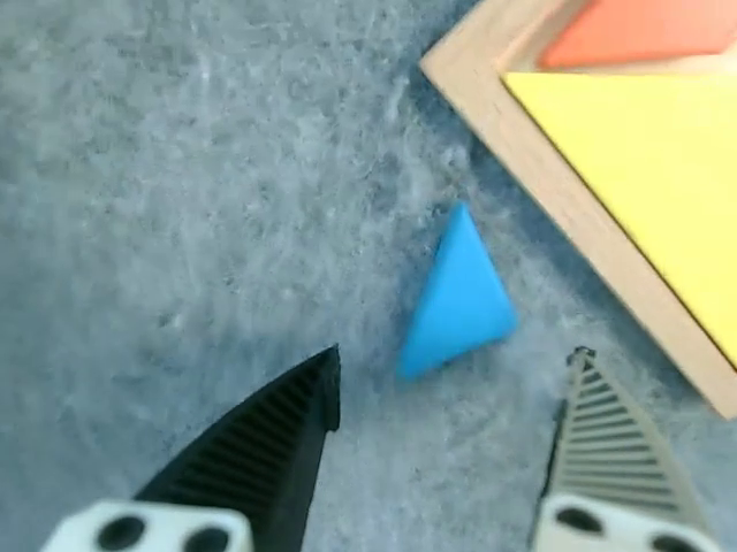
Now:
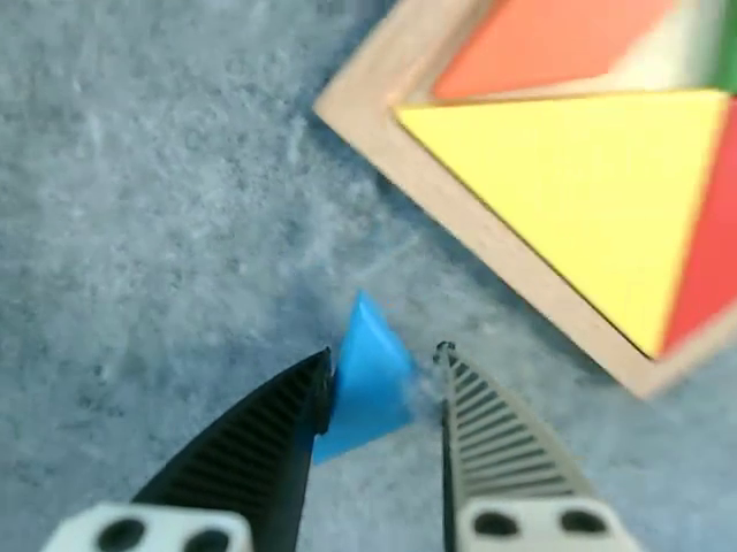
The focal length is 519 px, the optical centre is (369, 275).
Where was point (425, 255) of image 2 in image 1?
[507, 234]
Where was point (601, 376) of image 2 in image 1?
[682, 389]
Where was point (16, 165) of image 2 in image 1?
[122, 100]
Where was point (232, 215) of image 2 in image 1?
[321, 170]
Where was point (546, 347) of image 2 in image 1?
[623, 350]
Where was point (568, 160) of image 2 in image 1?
[677, 138]
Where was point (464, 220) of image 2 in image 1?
[559, 194]
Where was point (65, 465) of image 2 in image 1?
[114, 419]
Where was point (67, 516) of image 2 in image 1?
[106, 476]
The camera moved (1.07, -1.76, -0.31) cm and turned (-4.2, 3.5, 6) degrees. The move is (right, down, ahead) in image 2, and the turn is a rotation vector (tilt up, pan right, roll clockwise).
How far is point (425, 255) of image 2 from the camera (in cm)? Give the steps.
Match in image 1: (507, 234)
Lens distortion: small
Without the rotation = (507, 234) rotated by (4.2, -3.5, -6) degrees = (468, 184)
Parallax in y = 184 - 255 = -71 px
Pixels from centre = 184 - 275 = -91 px
Depth = (focal length * move down - pixels from centre * move ahead) / parallax = (519 * (-1.76) - (-91) * (-0.31)) / (-71) = (-913.44 - 28.21) / (-71) = -941.65 / (-71) = 13.3 cm
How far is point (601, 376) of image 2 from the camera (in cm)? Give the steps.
Match in image 1: (682, 389)
Lens distortion: small
Without the rotation = (682, 389) rotated by (4.2, -3.5, -6) degrees = (645, 317)
Parallax in y = 317 - 376 = -59 px
Pixels from centre = 317 - 275 = 42 px
Depth = (focal length * move down - pixels from centre * move ahead) / parallax = (519 * (-1.76) - 42 * (-0.31)) / (-59) = (-913.44 - (-13.02)) / (-59) = -900.42 / (-59) = 15.3 cm
